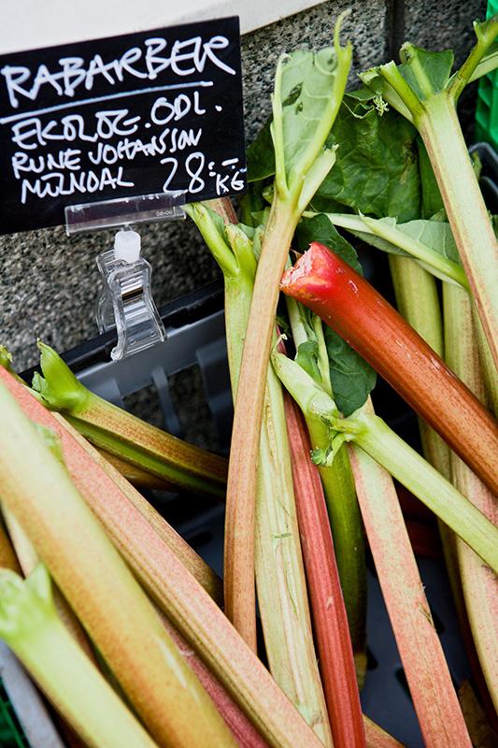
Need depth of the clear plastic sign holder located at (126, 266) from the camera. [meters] about 0.668 m
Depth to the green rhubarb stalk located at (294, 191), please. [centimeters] about 65.0 cm
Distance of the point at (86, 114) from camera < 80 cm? yes
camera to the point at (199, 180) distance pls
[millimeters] about 650 mm
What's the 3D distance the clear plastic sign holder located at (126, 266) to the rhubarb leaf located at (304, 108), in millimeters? about 127 mm
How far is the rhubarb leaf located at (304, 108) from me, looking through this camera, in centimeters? about 64.9 cm
